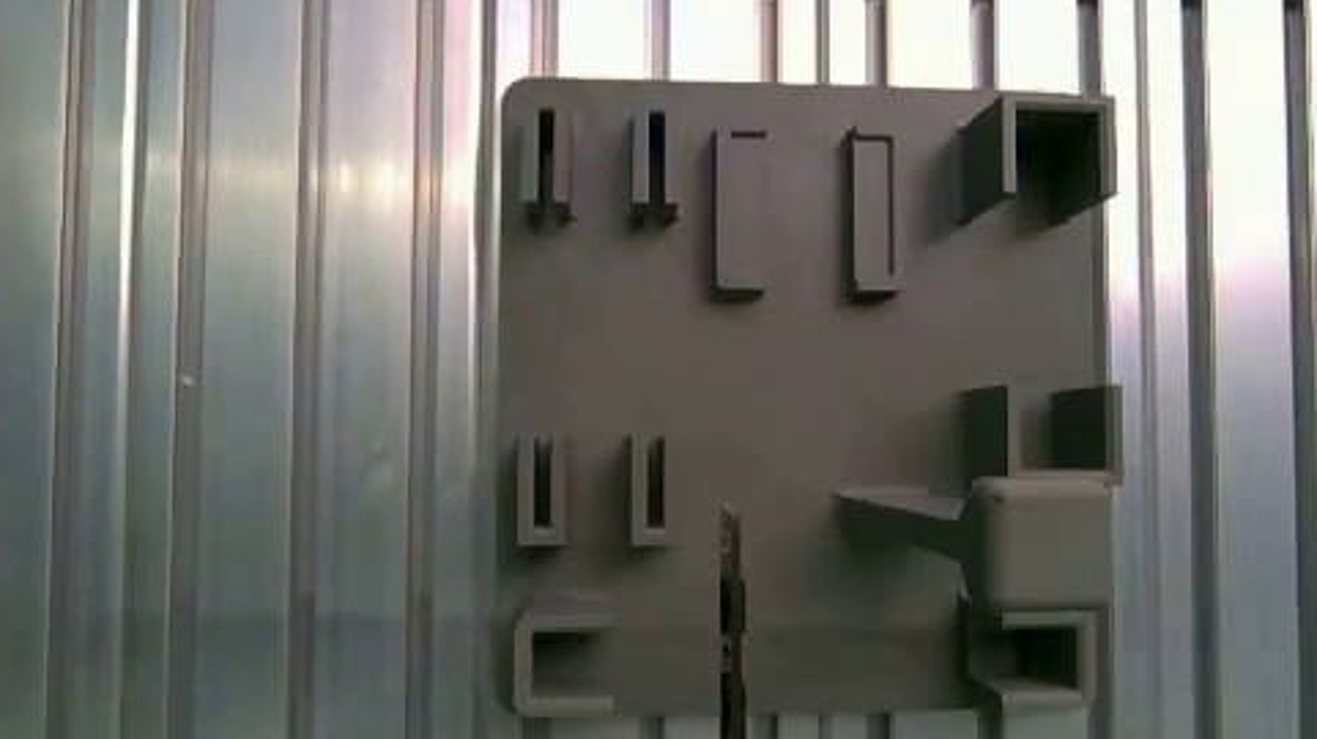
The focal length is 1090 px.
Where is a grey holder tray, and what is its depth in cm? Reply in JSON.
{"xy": [809, 307], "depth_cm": 37.4}
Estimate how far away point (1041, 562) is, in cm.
23.5
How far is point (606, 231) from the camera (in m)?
0.370
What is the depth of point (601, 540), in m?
0.366
